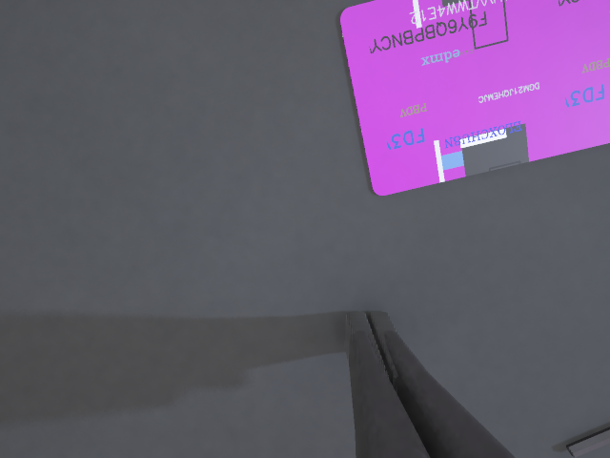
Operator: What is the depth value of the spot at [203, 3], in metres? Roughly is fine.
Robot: About 0.10 m
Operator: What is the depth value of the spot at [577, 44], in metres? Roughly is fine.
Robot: About 0.11 m
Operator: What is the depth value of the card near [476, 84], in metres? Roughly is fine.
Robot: About 0.11 m
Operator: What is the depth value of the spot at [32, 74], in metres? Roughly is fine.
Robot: About 0.11 m
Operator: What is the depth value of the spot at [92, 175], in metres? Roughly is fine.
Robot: About 0.11 m
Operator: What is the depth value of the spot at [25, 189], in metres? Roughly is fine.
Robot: About 0.12 m
